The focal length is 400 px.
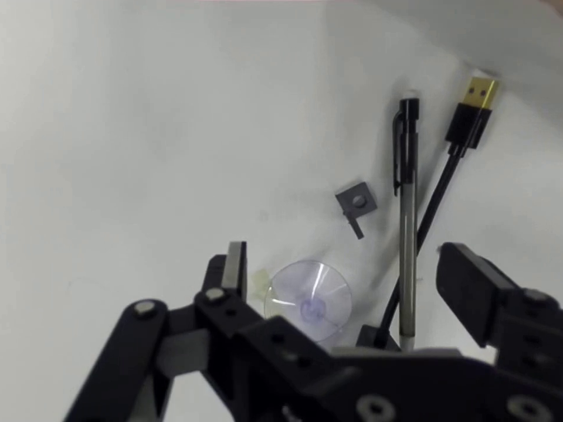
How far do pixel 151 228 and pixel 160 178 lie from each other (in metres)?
0.028

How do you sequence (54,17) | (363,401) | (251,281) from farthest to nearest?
1. (251,281)
2. (54,17)
3. (363,401)

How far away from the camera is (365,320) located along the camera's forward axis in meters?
0.229

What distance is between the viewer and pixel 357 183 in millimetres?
204

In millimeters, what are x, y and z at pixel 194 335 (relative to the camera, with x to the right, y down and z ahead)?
(-23, 33, 107)

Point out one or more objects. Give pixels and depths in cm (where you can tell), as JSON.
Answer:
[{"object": "black cable", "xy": [442, 182]}, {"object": "clear suction cup", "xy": [307, 299]}, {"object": "pen", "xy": [407, 234], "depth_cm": 20.8}]

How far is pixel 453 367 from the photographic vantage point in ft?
0.283

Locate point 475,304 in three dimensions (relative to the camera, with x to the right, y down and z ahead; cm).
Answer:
(6.4, 3.1, 13.6)

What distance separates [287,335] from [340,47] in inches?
5.51

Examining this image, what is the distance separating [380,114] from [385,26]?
1.51 inches

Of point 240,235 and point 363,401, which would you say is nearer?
point 363,401

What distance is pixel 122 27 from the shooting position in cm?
17.6

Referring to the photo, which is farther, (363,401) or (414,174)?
(414,174)

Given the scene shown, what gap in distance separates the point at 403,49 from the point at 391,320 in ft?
0.455

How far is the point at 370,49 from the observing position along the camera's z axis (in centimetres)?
18.5

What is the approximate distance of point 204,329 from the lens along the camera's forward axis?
10.8 centimetres

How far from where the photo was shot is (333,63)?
18.6cm

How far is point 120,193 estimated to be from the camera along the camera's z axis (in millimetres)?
199
